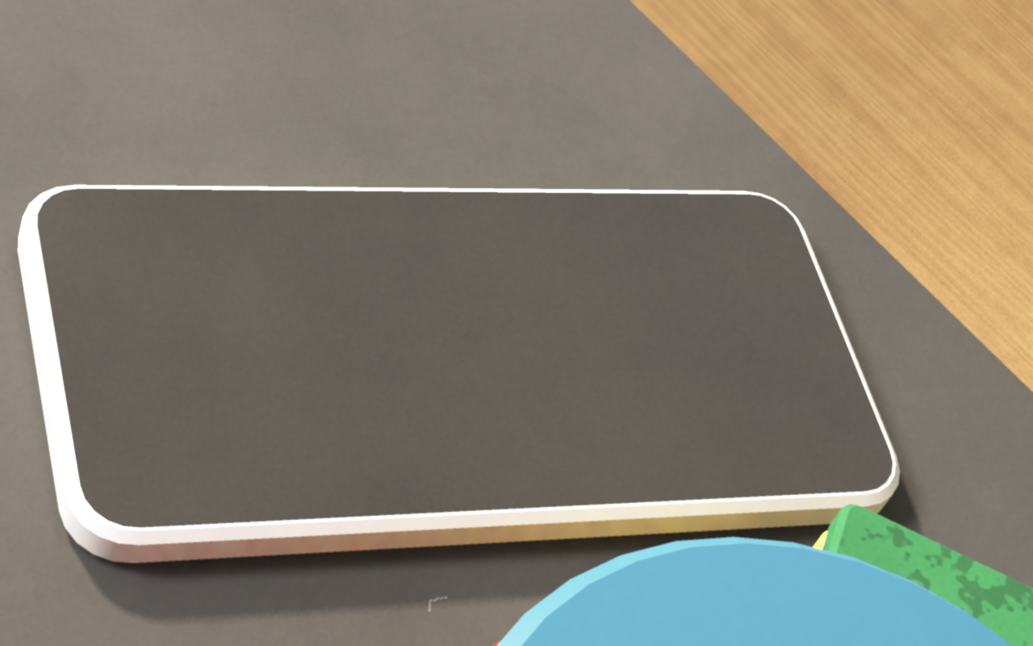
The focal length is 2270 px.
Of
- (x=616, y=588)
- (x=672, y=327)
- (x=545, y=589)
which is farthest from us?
(x=672, y=327)

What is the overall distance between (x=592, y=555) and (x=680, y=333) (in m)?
0.05

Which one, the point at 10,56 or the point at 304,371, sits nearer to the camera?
the point at 304,371

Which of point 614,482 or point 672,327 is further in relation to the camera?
point 672,327

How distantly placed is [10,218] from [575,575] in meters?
0.11

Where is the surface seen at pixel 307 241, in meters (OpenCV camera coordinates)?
(-0.034, -0.013, 0.376)

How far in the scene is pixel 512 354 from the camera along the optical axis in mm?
374

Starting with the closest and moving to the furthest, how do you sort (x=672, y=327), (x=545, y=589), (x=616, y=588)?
(x=616, y=588), (x=545, y=589), (x=672, y=327)

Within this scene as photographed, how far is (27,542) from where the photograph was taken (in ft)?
1.10

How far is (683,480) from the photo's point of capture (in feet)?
1.21

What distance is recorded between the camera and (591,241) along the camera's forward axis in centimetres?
39.6

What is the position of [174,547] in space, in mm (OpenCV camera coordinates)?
(-50, 33, 335)

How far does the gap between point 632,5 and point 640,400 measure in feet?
0.35

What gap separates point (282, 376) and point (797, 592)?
0.14 metres

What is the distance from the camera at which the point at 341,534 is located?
1.130ft

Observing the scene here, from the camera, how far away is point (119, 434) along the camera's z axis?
341mm

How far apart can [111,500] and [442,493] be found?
0.05m

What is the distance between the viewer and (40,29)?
398mm

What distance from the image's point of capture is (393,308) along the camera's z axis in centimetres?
37.3

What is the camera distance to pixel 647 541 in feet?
1.21

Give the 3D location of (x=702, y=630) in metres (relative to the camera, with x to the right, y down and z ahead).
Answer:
(0.019, 0.031, 0.228)
